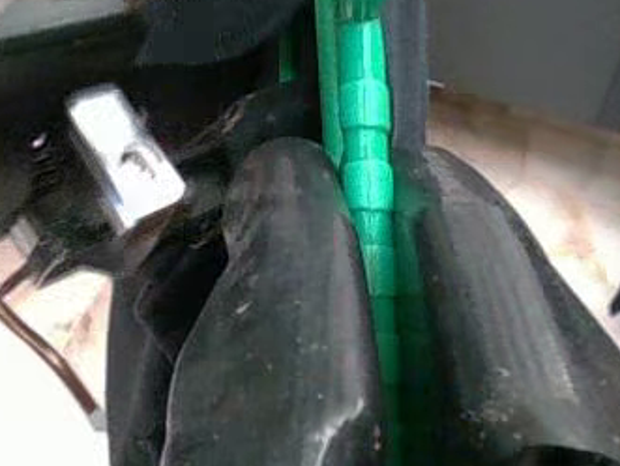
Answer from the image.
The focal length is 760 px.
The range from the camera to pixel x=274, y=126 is 124 mm.
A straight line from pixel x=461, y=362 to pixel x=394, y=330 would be 14 mm long.
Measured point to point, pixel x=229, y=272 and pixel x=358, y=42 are 40 mm apart.
